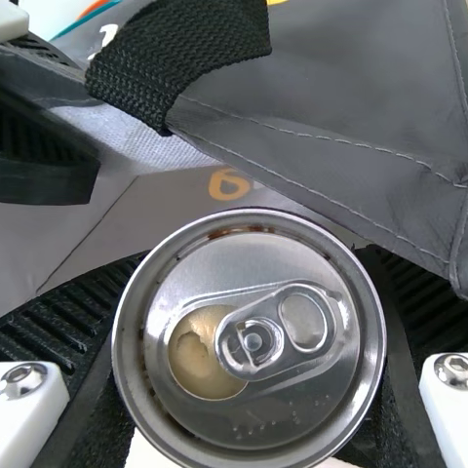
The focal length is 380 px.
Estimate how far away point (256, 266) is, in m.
0.082
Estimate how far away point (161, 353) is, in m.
0.079
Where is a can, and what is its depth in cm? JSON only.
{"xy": [249, 331], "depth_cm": 7.9}
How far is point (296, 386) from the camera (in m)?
0.077
